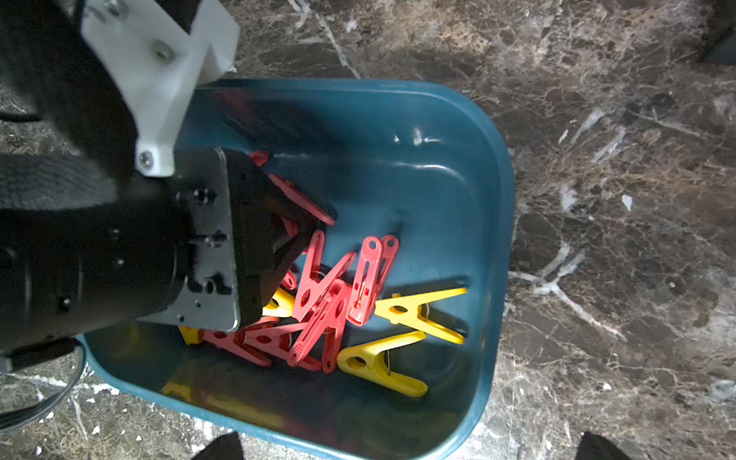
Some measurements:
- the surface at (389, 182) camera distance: 22 cm
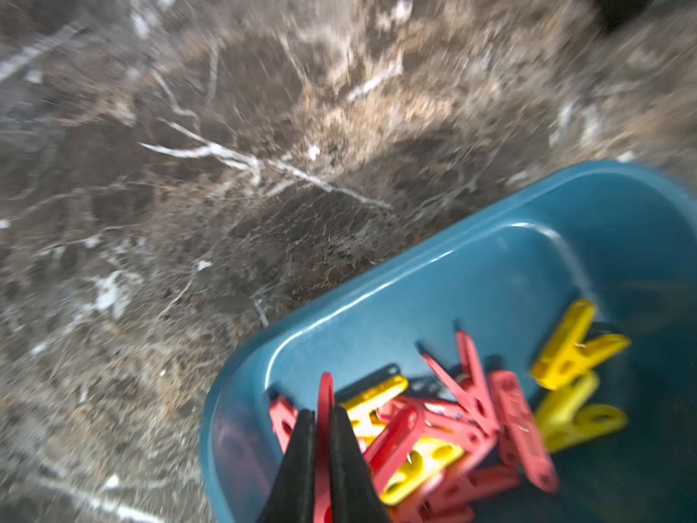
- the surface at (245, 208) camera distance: 19 cm
